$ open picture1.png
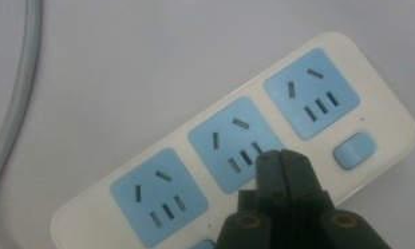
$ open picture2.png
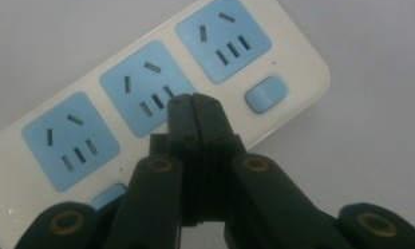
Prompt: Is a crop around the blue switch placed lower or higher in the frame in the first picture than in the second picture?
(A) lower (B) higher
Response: (A) lower

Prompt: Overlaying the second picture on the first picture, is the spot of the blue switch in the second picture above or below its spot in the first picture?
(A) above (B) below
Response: (A) above

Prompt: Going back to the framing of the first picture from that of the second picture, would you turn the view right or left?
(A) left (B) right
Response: (A) left

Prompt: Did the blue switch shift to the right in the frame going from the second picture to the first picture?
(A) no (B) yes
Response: (B) yes

